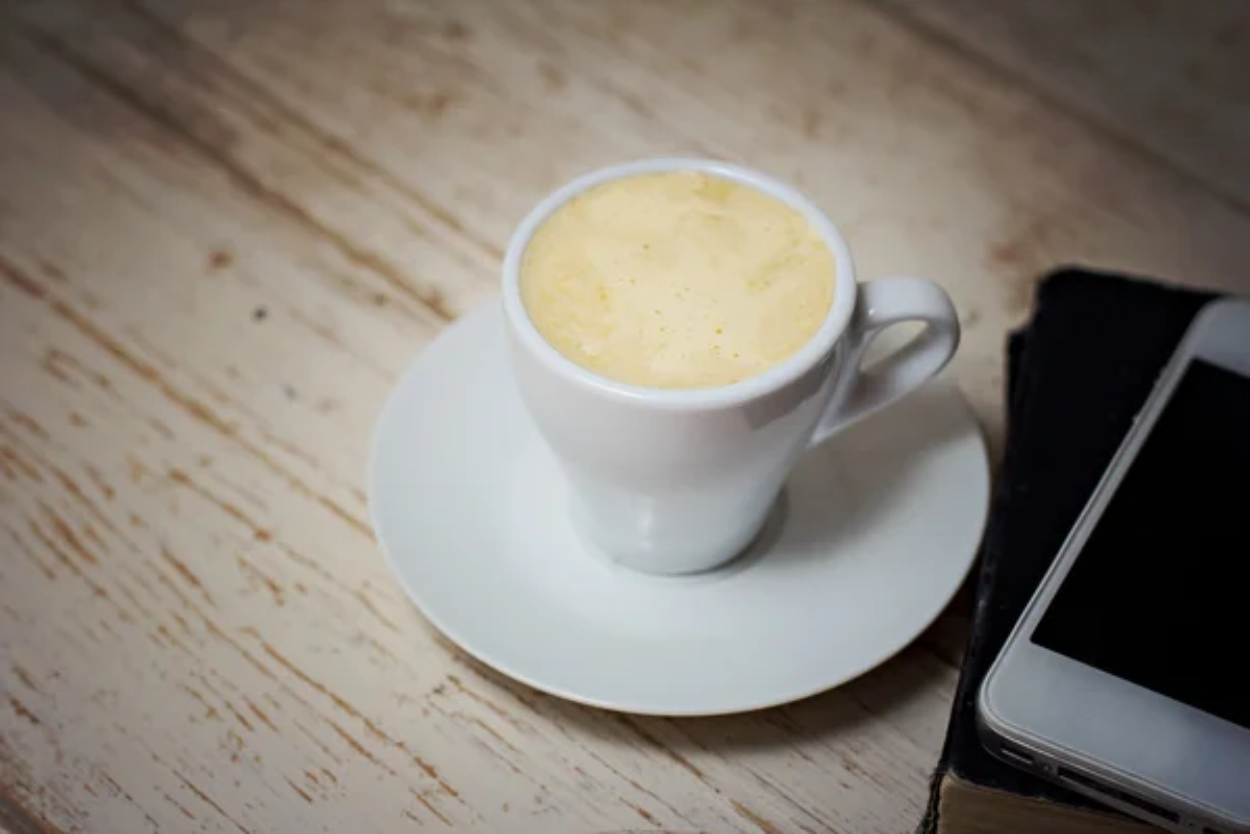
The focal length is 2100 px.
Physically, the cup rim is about 6.8 cm in length.
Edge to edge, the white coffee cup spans 7.7 cm.
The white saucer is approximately 12.6 cm in width.
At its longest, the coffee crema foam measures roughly 6.2 cm.
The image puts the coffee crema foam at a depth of 42.3 cm.
